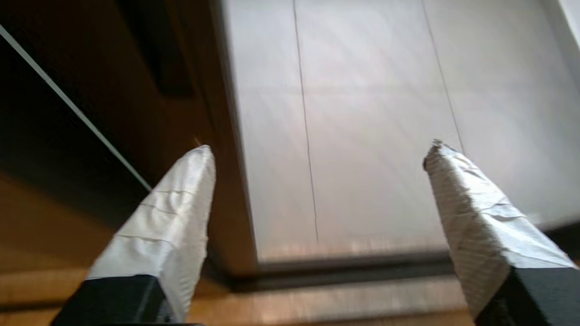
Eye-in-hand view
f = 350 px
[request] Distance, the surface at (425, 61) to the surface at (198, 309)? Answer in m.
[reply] 1.289 metres.
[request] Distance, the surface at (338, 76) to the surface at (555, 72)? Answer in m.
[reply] 0.958 metres.
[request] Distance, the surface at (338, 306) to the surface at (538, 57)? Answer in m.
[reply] 1.389 metres.
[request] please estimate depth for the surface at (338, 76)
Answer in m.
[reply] 1.437 metres.
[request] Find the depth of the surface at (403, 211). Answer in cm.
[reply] 124.6 centimetres.
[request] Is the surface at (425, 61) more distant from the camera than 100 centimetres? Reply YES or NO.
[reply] YES.
